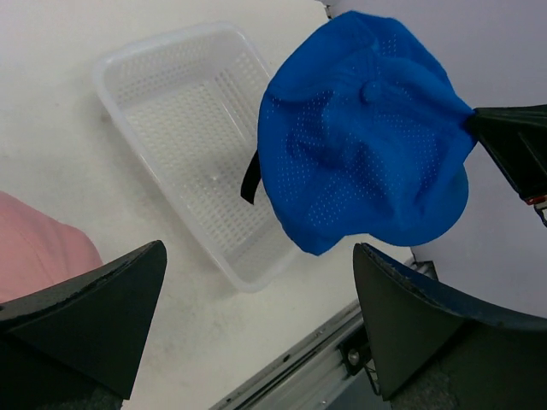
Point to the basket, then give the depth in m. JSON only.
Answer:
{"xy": [179, 111], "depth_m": 0.540}

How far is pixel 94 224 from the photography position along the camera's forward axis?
1.435ft

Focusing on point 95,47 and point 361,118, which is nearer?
point 361,118

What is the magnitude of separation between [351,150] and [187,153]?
33.4cm

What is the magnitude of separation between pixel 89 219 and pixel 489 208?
2.617 ft

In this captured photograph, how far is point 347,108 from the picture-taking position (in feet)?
0.880

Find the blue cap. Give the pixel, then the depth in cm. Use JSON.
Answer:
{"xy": [363, 128], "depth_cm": 26.6}

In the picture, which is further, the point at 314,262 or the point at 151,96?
the point at 314,262

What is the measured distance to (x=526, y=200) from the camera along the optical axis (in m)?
0.277

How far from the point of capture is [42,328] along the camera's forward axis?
6.9 centimetres

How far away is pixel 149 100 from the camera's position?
50.8 cm

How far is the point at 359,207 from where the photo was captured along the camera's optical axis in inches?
10.53

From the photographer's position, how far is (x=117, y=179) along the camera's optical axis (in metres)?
0.466

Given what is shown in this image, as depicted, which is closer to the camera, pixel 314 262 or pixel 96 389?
pixel 96 389

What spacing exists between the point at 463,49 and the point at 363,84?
610 millimetres

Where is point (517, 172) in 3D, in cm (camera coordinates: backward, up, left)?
(-27.4, 3.0, -20.3)

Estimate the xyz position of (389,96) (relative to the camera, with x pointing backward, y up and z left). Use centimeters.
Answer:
(-26.2, 8.8, -9.2)

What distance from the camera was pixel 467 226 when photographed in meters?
0.800

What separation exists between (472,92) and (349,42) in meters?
0.586
